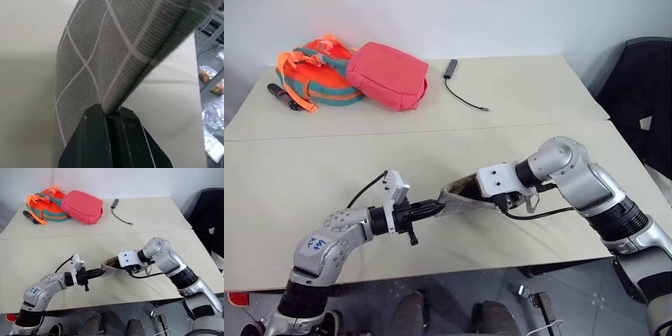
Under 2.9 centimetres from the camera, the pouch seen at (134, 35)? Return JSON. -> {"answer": false}
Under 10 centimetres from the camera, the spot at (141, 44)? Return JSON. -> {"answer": true}
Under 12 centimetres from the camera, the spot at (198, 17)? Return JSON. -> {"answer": true}
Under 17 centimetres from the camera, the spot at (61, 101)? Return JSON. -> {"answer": true}
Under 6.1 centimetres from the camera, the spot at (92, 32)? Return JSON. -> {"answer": false}
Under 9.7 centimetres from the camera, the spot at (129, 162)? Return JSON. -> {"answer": true}
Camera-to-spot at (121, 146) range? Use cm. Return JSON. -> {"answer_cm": 6.7}
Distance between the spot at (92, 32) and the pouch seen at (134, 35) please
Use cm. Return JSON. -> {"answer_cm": 5.2}
